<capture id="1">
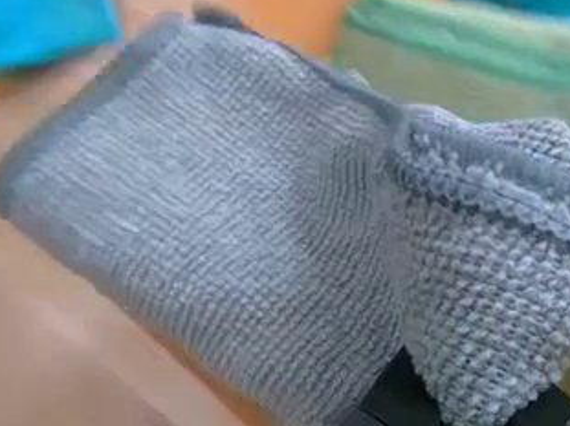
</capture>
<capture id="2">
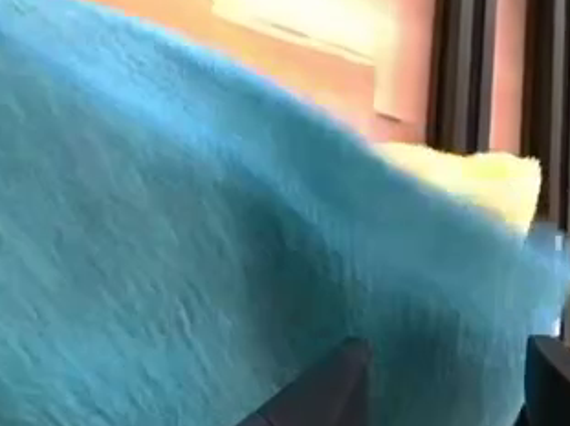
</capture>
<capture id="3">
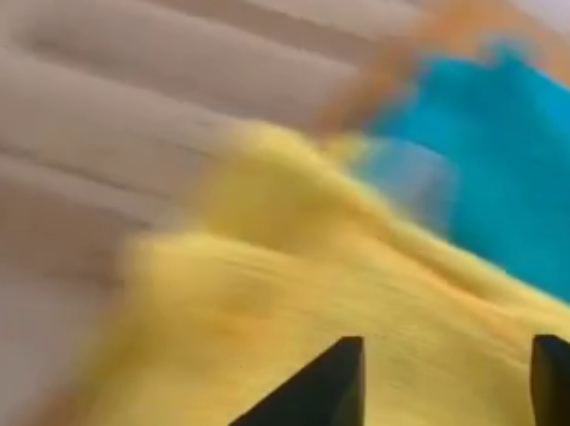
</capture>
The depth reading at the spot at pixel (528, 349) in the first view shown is 7.3 cm.
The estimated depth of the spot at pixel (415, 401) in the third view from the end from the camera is 7.4 cm.
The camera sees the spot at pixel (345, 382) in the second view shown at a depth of 8.1 cm.
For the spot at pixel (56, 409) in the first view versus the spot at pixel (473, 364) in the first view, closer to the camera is the spot at pixel (473, 364) in the first view.
